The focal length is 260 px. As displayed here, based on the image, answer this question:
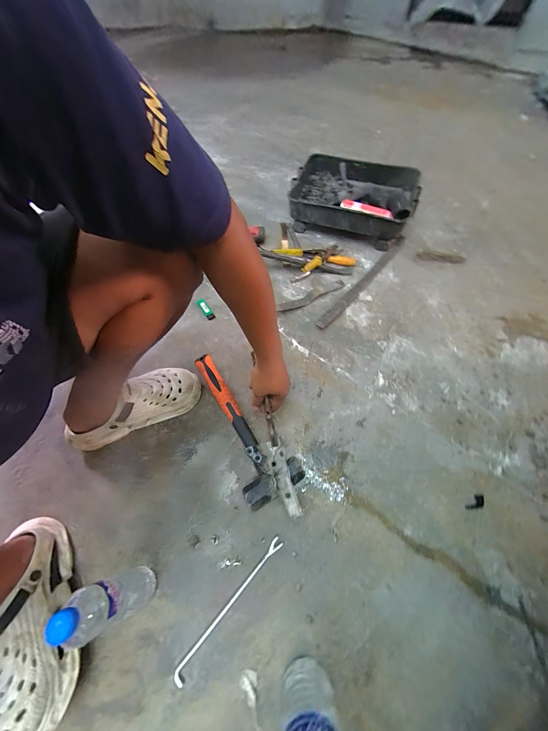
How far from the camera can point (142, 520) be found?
20.92 inches

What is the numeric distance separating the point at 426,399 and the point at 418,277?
1.353 feet

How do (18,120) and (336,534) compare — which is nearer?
(18,120)

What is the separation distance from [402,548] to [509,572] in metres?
0.182

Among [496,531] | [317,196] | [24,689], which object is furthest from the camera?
[317,196]

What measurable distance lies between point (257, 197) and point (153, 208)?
0.952 meters

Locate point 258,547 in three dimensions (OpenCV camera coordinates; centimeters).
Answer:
(-3.0, 35.4, 50.1)

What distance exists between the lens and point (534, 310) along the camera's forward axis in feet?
2.381

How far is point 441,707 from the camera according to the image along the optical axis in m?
0.392

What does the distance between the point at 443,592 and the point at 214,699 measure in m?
0.419

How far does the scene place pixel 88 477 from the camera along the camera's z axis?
574 mm

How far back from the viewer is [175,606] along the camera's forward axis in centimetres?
46.4

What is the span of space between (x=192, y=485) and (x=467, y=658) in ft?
1.818

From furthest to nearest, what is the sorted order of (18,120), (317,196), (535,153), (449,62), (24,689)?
(449,62)
(535,153)
(317,196)
(24,689)
(18,120)

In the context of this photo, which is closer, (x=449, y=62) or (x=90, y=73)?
(x=90, y=73)

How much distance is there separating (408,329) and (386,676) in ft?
2.314

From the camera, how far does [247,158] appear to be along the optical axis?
3.769 feet

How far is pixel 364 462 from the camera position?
565 mm

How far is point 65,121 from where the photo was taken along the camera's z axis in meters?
0.151

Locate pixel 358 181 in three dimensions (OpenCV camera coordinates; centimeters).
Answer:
(30.5, -66.3, 93.1)

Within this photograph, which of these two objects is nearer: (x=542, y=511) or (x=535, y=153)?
(x=542, y=511)

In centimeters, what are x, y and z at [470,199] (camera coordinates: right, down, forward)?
(73.3, -61.7, 96.0)

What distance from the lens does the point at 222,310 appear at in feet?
2.601
